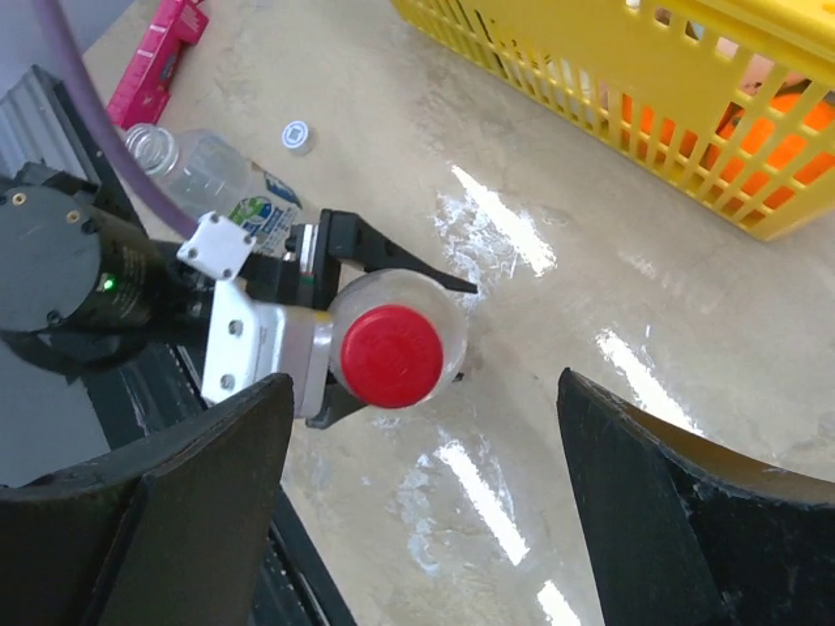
Dragging a cursor across the photo from the right edge to the left edge, which would it pass first, the red cap at (x=393, y=348) or the bottle at (x=204, y=175)?
the red cap

To focus on the bottle at (x=204, y=175) instead of the white cap at (x=296, y=142), should a photographer set the lens farther or nearer?
nearer

To touch the white cap at (x=296, y=142), would the camera have to travel farther than the red cap at (x=393, y=348) is from it?
yes

From the middle of the image, which direction, right or left, should a sideways sweep go so that it meets the yellow basket at (x=602, y=61) on its way to the border?
right

